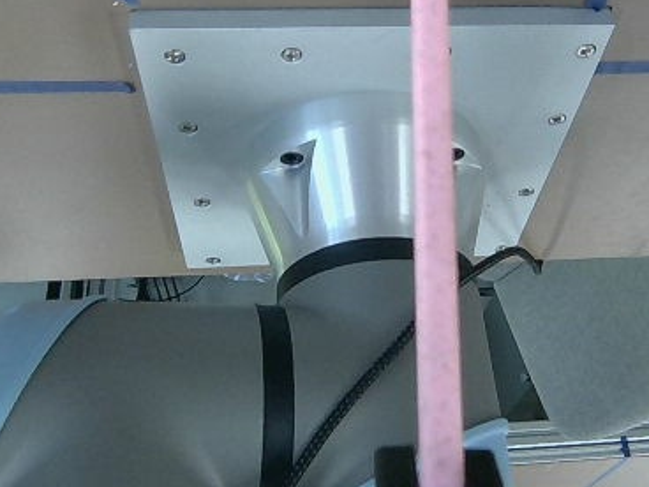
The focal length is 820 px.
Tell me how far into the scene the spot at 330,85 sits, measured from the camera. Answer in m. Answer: about 0.451m
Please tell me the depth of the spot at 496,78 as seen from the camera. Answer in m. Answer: about 0.451m
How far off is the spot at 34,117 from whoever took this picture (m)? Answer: about 0.479m
